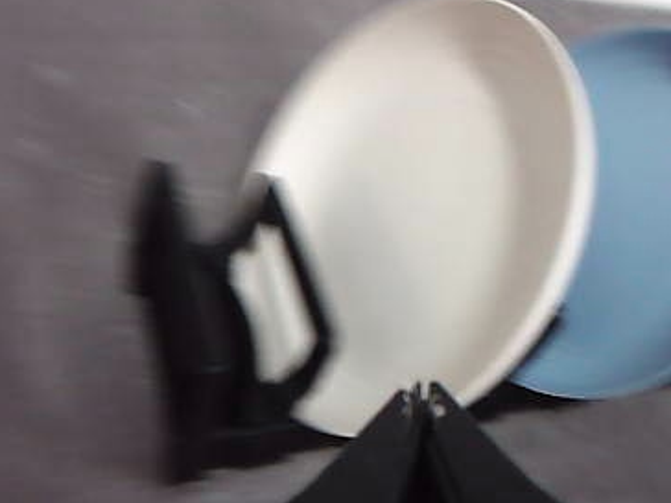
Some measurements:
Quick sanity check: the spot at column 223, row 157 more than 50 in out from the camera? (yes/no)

no

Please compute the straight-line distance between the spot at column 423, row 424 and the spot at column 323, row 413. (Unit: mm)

266

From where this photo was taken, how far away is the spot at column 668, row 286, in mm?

393

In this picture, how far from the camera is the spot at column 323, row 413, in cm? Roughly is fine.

37

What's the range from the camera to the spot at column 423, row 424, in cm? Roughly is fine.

11

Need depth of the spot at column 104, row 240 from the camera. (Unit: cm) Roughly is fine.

46

